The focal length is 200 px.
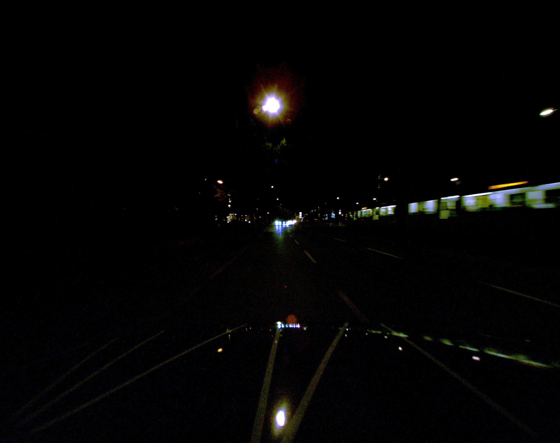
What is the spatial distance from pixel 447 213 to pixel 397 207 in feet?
19.7

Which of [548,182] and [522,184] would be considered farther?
[522,184]

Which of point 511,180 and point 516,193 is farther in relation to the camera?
point 516,193

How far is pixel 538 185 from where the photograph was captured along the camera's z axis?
9.08 metres

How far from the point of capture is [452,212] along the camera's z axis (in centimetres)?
1367

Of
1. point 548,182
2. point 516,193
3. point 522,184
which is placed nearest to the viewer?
point 548,182

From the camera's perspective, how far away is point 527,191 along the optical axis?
1123 centimetres

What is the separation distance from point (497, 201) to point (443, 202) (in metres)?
3.71

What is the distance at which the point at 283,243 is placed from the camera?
15.1m

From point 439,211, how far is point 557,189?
309 inches

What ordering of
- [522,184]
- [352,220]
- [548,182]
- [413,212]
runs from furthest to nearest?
[352,220] > [413,212] > [522,184] > [548,182]

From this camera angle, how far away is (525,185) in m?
9.64

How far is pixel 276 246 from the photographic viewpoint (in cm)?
1305

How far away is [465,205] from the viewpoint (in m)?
12.8

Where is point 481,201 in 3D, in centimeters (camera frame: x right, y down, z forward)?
(1447, -163, 1422)

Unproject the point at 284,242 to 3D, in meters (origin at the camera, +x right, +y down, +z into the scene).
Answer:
(0.25, 1.50, 15.97)

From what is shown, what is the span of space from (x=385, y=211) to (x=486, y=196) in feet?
33.9

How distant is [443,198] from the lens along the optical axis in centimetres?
1450

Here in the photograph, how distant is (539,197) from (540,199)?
299 cm

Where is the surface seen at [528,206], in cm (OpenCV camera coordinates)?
(1200, -82, 953)

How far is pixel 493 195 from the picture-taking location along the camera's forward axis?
12557mm

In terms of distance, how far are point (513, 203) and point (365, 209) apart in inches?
701

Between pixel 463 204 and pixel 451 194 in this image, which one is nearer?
pixel 463 204
